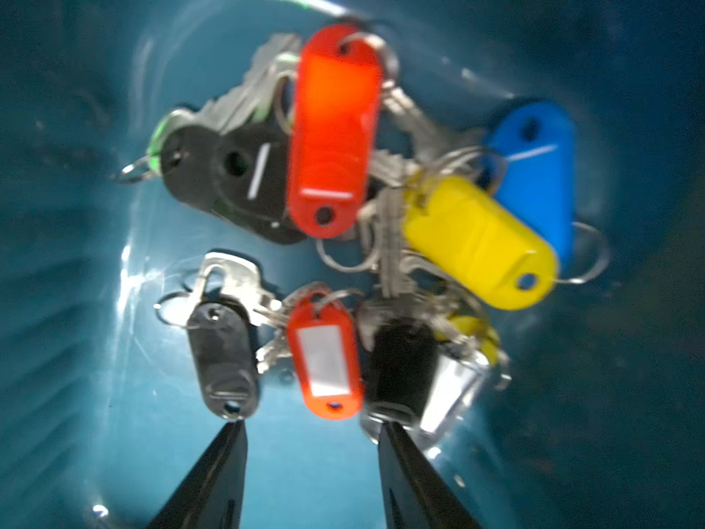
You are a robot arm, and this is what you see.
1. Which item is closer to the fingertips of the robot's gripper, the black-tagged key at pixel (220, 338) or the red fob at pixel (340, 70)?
the black-tagged key
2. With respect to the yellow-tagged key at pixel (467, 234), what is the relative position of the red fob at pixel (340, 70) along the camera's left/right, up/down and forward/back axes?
left: 1.4 inches / up: 1.3 inches / back: 0.6 inches
